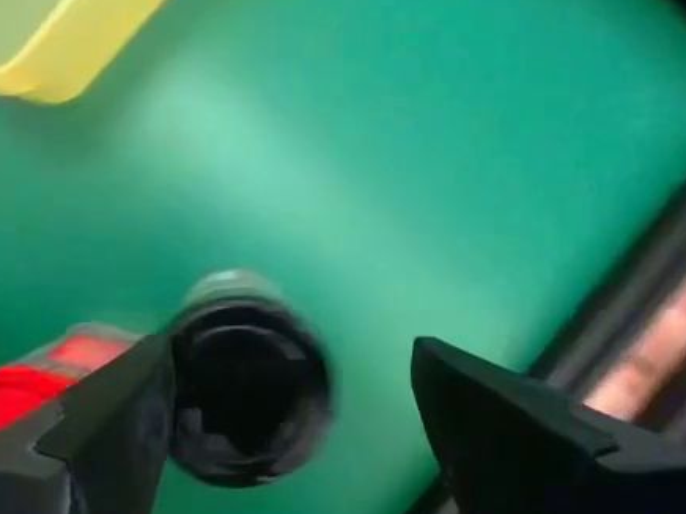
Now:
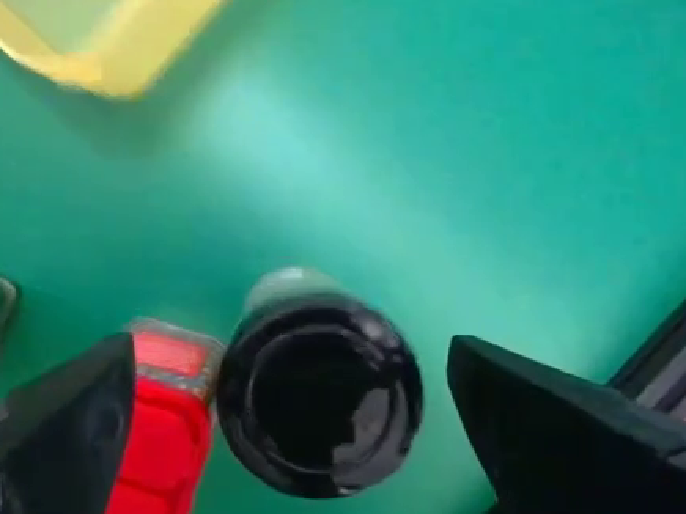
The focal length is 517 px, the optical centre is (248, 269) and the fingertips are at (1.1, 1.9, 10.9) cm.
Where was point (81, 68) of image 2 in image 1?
[10, 73]
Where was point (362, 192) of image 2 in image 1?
[301, 196]
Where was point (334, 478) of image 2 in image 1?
[261, 468]
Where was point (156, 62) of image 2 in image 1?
[92, 66]
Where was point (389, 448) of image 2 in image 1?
[307, 437]
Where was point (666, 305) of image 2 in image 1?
[575, 296]
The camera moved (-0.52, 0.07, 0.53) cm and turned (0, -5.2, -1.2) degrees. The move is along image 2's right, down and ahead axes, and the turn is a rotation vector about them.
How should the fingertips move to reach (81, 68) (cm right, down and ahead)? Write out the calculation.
Same point in image 1: (10, 73)
Lens distortion: small
Corrected for the turn = (10, 73) rotated by (0, 5.2, 1.2) degrees = (69, 76)
Disparity in x = 69 - 81 = -12 px
Pixels from centre = 69 - 248 = -179 px
Depth = (focal length · move right - pixels from centre · move ahead) / disparity = (517 · (-0.52) - (-179) · 0.53) / (-12) = (-268.84 - (-94.87)) / (-12) = -173.97 / (-12) = 14.5 cm
Right of the camera = (x - centre x) · depth / focal length = (81 - 248) · 14.5 / 517 = -4.7 cm
Down from the camera = (y - centre y) · depth / focal length = (68 - 269) · 14.5 / 517 = -5.6 cm
From the fingertips = (right, down, depth) - fingertips = (-4.7, -5.6, 14.5) - (1.1, 1.9, 10.9) = (-5.8, -7.5, 3.6) cm
Would the fingertips close on that exact spot? no
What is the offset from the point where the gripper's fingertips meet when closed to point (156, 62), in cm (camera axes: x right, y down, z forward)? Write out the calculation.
Same point in image 1: (92, 66)
Lens distortion: small, but the parallax is too slight for a reliable depth
Estimated depth ≈ 19.7 cm
Right of the camera = (x - centre x) · depth / focal length = (156 - 248) · 19.7 / 517 = -3.5 cm
Down from the camera = (y - centre y) · depth / focal length = (62 - 269) · 19.7 / 517 = -7.9 cm
From the fingertips = (right, down, depth) - fingertips = (-3.5, -7.9, 19.7) - (1.1, 1.9, 10.9) = (-4.6, -9.8, 8.8) cm
Would the fingertips close on that exact spot? no
